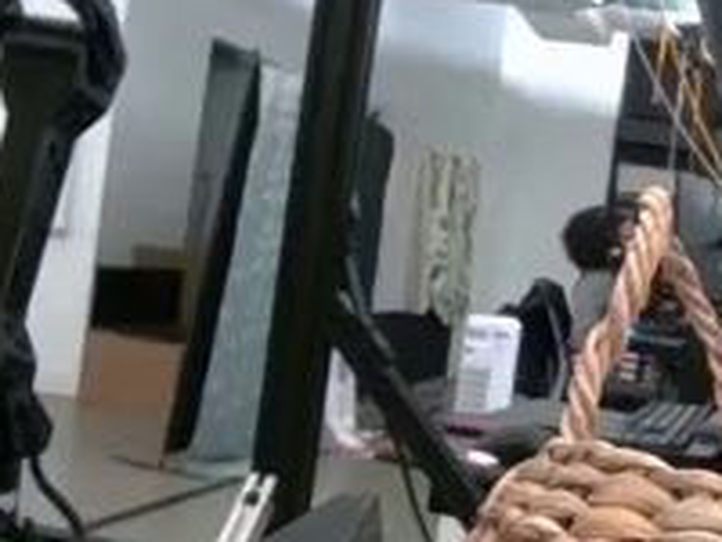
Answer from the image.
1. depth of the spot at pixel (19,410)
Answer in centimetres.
90
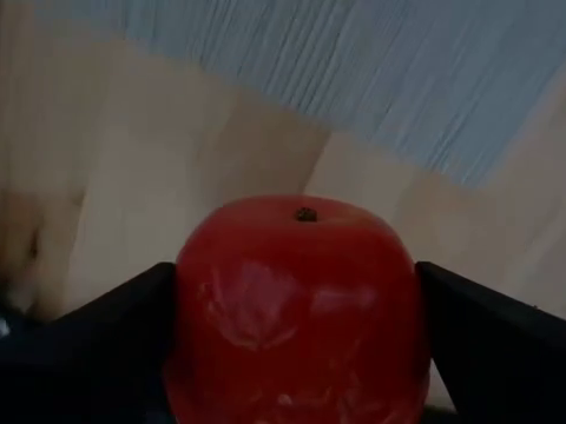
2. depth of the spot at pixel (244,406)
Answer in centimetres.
8
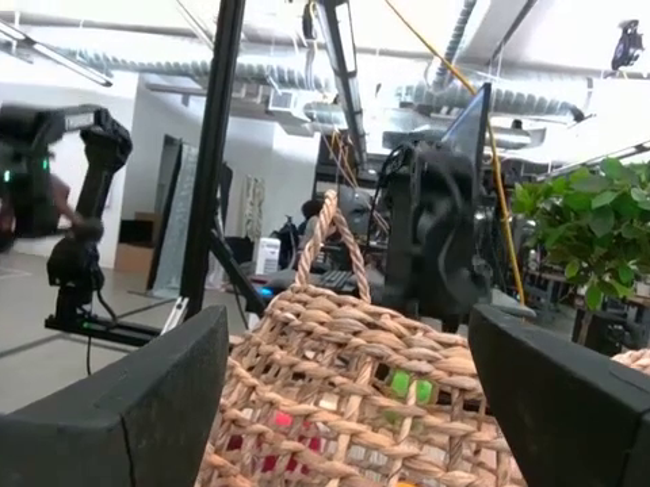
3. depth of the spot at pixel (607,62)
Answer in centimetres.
440
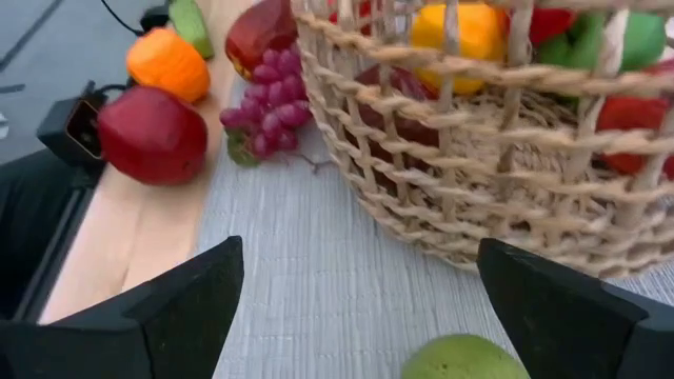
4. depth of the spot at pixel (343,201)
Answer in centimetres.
27
